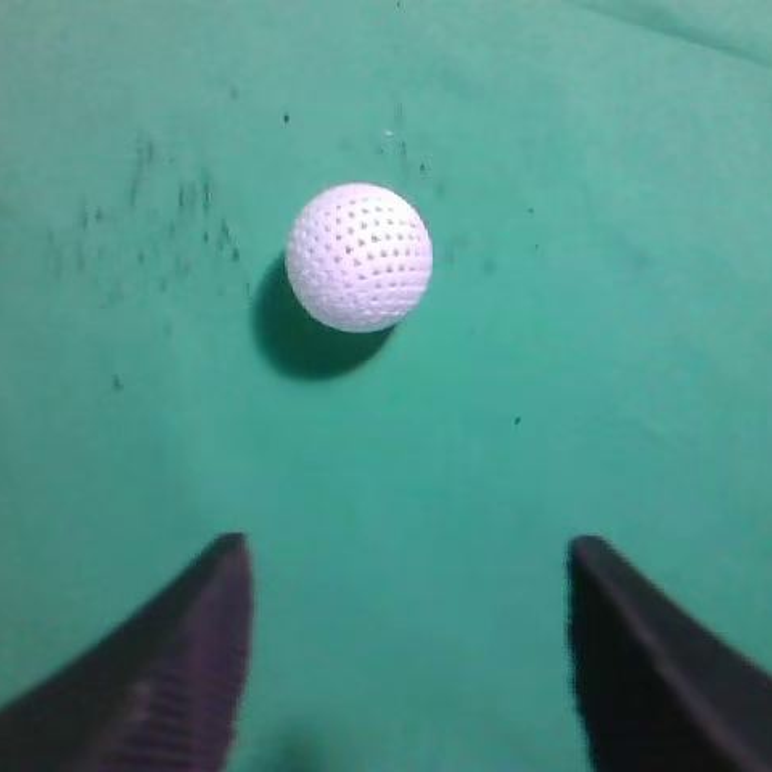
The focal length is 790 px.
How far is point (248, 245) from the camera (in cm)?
24.2
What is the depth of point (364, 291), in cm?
20.5
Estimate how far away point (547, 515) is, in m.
0.239
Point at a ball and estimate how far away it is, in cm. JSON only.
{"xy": [359, 250], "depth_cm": 20.2}
